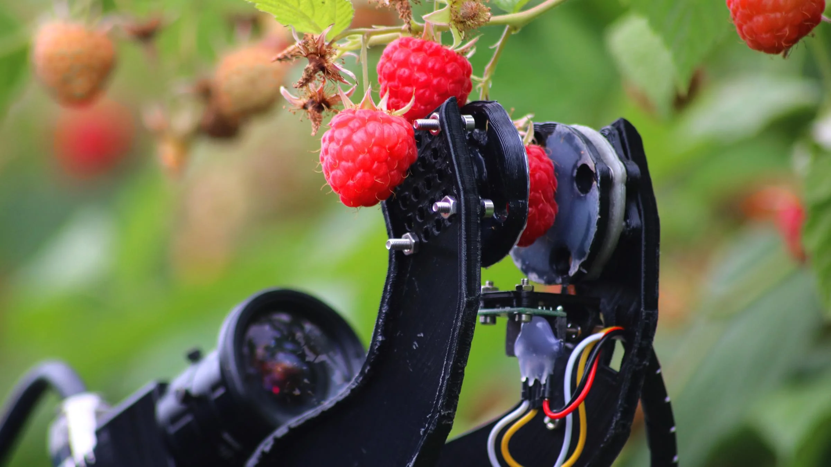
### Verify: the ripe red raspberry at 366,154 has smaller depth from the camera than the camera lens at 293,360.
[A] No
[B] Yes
B

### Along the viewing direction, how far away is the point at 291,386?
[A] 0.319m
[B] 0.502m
A

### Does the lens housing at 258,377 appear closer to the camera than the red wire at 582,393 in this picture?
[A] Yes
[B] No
B

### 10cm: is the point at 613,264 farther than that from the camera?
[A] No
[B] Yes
B

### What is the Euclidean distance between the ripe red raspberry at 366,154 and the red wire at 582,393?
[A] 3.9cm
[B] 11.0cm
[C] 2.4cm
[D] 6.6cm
D

